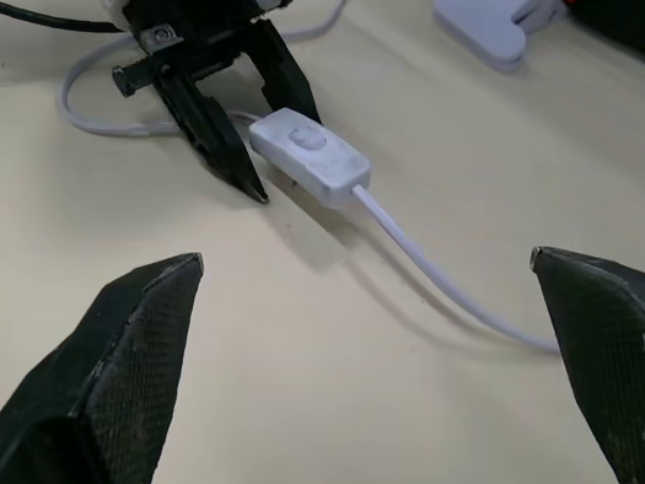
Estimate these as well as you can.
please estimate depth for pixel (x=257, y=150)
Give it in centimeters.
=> Roughly 23.7 cm from the viewpoint.
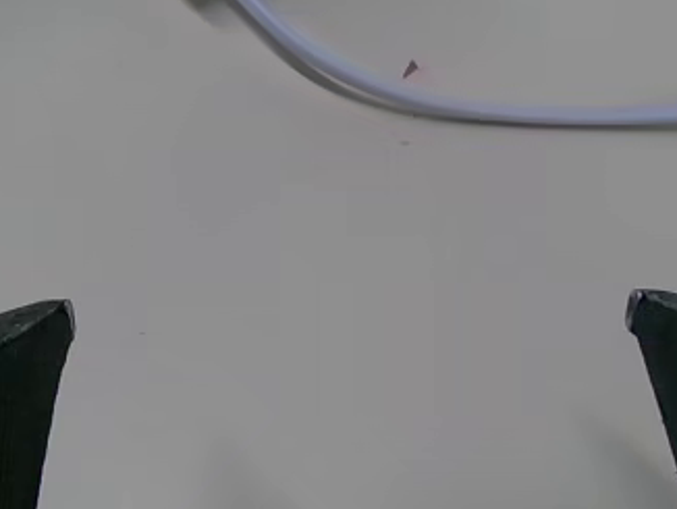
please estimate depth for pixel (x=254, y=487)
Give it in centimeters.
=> Roughly 17.1 cm from the viewpoint.
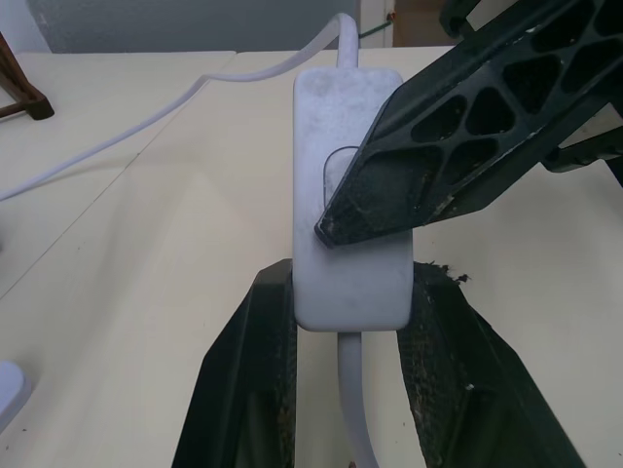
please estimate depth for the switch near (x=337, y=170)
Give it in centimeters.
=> Roughly 7.6 cm from the viewpoint.
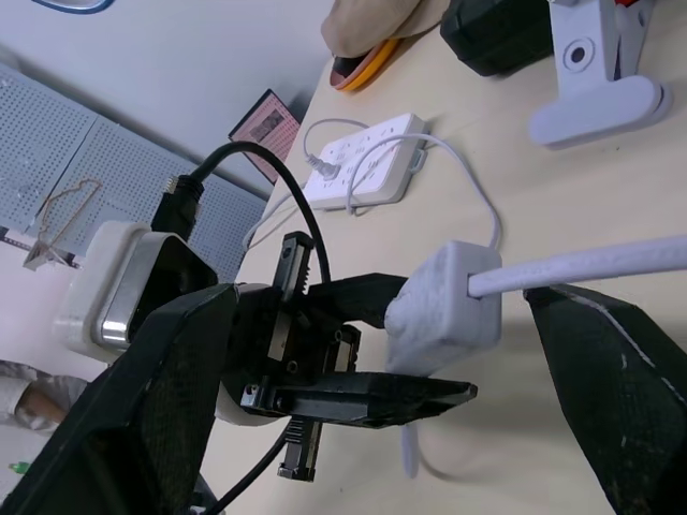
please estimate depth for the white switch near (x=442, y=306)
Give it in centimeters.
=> Roughly 9.8 cm from the viewpoint.
